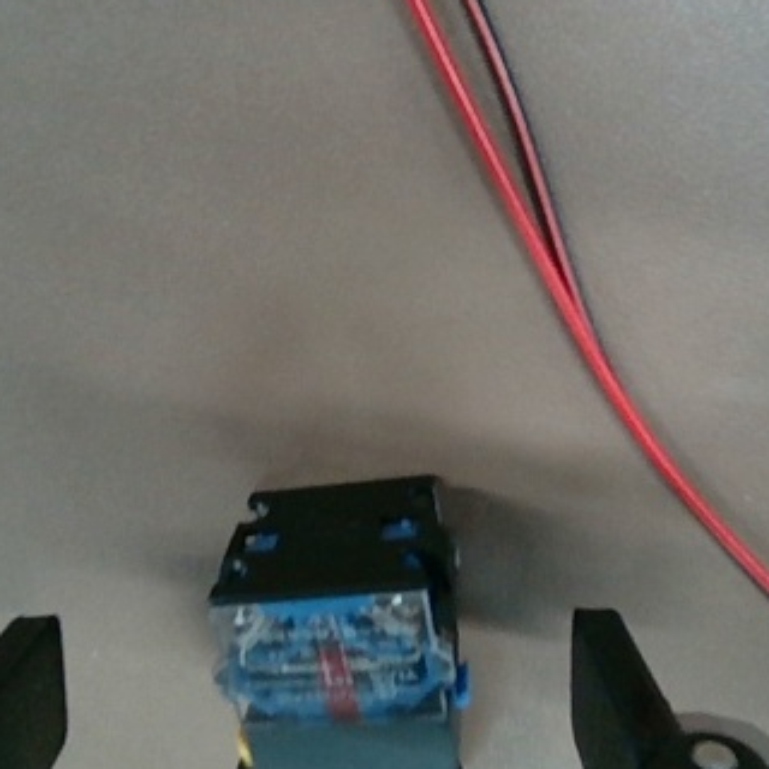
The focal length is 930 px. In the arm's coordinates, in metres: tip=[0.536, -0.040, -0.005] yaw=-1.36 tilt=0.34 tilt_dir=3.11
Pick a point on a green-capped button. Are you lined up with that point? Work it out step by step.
Green-capped button: at (330, 645)
Spot straight below the gripper: (321, 638)
Offset right in the image: about 0.005 m
Offset up in the image: about 0.018 m
Image right, in the arm's axes = (cos(yaw), sin(yaw)) = (cos(-1.36), sin(-1.36)) = (0.209, -0.978)
Image up, in the arm's axes = (-sin(yaw), cos(yaw)) = (0.978, 0.209)
Move = offset right * image right + offset up * image up = 0.005 * (0.209, -0.978) + 0.018 * (0.978, 0.209) = (0.019, -0.001) m
New position = tip + move = (0.536, -0.040) + (0.019, -0.001) = (0.555, -0.041) m
Length of the move = sqrt(0.019^2 + (-0.001)^2) = 0.019 m
Lined up (within 0.02 m)? 0.019 < 0.02, so yes
